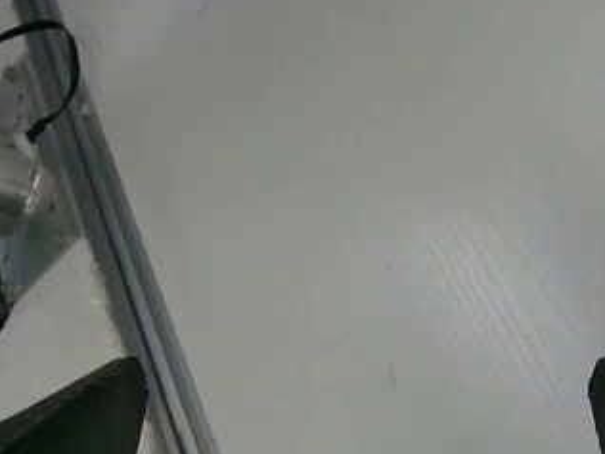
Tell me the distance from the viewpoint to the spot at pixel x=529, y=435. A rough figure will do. 31 centimeters
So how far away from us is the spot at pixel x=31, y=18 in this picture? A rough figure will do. 67 centimeters
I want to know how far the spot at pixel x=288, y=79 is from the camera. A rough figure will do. 46 centimeters
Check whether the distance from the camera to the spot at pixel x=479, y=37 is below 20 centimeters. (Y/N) N
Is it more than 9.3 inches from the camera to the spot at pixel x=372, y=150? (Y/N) Y
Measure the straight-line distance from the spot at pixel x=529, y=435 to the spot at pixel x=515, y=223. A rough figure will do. 10 centimeters
